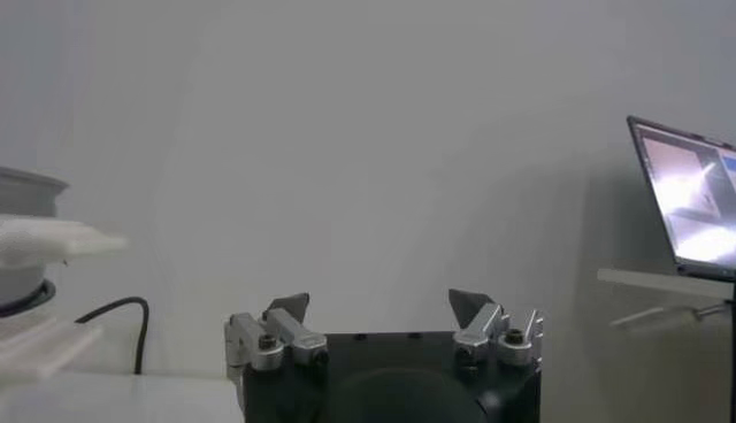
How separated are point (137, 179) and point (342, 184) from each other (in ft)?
0.900

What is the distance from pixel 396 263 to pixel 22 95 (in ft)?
1.765

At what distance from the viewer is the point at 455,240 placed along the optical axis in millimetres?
610

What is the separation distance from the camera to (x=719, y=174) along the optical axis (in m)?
0.656

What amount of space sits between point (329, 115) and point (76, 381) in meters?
0.455

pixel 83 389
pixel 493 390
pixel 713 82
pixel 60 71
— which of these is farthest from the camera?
pixel 713 82

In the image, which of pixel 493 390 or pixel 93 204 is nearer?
pixel 493 390

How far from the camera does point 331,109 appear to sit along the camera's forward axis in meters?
0.559

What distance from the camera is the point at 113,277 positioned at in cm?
47.8

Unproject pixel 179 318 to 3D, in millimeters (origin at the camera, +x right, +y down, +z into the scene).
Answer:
(-251, 132, 495)

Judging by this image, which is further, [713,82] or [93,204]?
[713,82]

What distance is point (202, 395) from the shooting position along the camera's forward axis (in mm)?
439

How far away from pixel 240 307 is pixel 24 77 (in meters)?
0.396

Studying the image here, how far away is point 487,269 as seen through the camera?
2.049 feet

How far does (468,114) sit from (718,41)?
63.8 cm

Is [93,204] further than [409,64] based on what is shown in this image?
No

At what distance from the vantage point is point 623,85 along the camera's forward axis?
2.377 ft

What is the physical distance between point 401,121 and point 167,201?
35.5 centimetres

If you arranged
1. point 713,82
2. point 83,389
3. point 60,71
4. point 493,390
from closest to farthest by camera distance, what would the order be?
point 493,390, point 83,389, point 60,71, point 713,82

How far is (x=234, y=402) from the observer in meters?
0.433

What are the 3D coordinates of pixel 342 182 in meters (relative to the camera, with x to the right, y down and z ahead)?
(-0.043, -0.054, 0.564)

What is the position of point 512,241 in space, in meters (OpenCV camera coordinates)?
(0.239, 0.040, 0.638)

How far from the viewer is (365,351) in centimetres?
15.1
